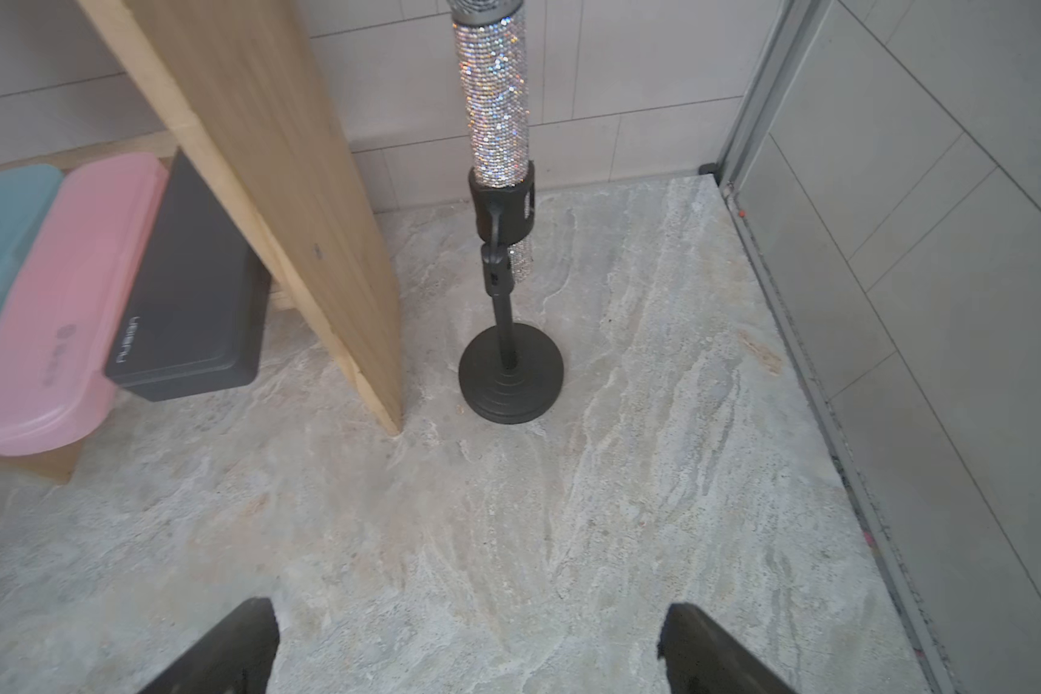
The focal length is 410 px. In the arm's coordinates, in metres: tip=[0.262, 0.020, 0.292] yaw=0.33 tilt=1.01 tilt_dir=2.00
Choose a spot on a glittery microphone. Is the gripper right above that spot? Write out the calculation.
Glittery microphone: pixel (498, 93)
Spot straight below the gripper: (518, 641)
Offset right in the image: about 0.012 m (measured in the arm's xy plane; from this camera angle, the point appears left of the landing spot)
Offset up in the image: about 0.250 m
Image right, in the arm's axes = (cos(yaw), sin(yaw)) = (cos(0.33), sin(0.33)) = (0.946, 0.324)
Image up, in the arm's axes = (-sin(yaw), cos(yaw)) = (-0.324, 0.946)
Move = offset right * image right + offset up * image up = 0.012 * (0.946, 0.324) + 0.250 * (-0.324, 0.946) = (-0.070, 0.240) m
Target = tip + move = (0.262, 0.020) + (-0.070, 0.240) = (0.192, 0.260) m
Distance to move = sqrt((-0.070)^2 + 0.240^2) = 0.250 m
Lined up (within 0.02 m)? 0.250 >= 0.02, so no
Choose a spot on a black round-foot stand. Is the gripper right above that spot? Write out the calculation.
Black round-foot stand: pixel (511, 378)
Spot straight below the gripper: (518, 641)
Offset right in the image: about 0.004 m
Offset up in the image: about 0.219 m
Image right, in the arm's axes = (cos(yaw), sin(yaw)) = (cos(0.33), sin(0.33)) = (0.946, 0.324)
Image up, in the arm's axes = (-sin(yaw), cos(yaw)) = (-0.324, 0.946)
Move = offset right * image right + offset up * image up = 0.004 * (0.946, 0.324) + 0.219 * (-0.324, 0.946) = (-0.067, 0.208) m
Target = tip + move = (0.262, 0.020) + (-0.067, 0.208) = (0.195, 0.228) m
Distance to move = sqrt((-0.067)^2 + 0.208^2) = 0.219 m
Lined up (within 0.02 m)? 0.219 >= 0.02, so no
